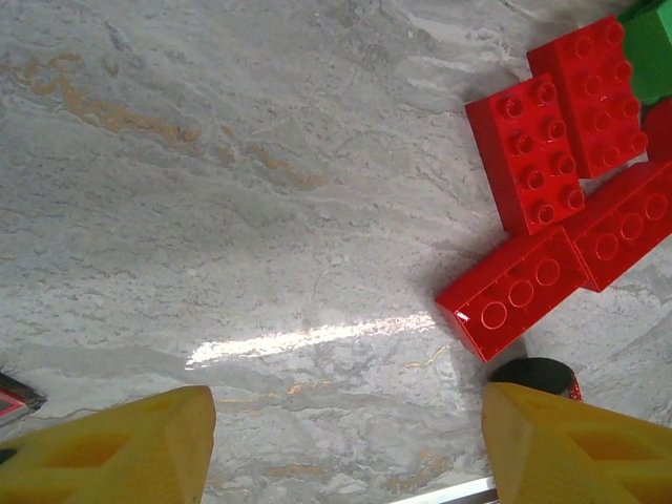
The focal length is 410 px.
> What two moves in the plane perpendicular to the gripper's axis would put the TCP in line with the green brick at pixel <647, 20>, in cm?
right 12.6 cm; up 8.6 cm
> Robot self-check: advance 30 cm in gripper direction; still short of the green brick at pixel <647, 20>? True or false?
false
